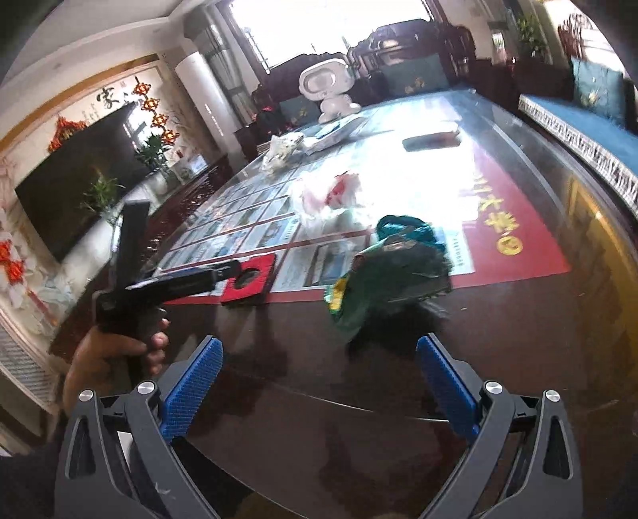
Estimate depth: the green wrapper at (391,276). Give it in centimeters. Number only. 14.8
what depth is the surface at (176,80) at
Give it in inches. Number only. 71.1
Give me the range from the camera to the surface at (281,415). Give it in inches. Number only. 6.0
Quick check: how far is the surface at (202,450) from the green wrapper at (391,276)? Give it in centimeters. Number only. 20.2
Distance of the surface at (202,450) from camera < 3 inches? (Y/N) N
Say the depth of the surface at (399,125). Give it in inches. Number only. 21.6
